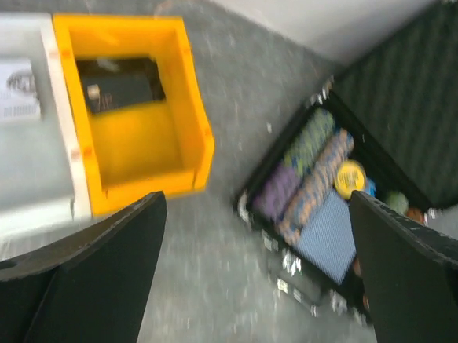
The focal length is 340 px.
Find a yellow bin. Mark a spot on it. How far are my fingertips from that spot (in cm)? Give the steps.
Where the fingertips would meet: at (257, 198), depth ~ 14.9 cm
Yellow bin: at (146, 142), depth ~ 39.0 cm
Forward = object depth - fingertip depth = 39.0 - 14.9 = 24.1 cm
Right of the fingertips ~ -13.0 cm
Down from the fingertips ~ -3.4 cm
Straight-line distance = sqrt(forward**2 + right**2 + down**2) = sqrt(24.1**2 + (-13.0)**2 + (-3.4)**2) = 27.6 cm
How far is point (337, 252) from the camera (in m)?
0.48
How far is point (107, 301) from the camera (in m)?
0.09
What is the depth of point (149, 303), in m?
0.37
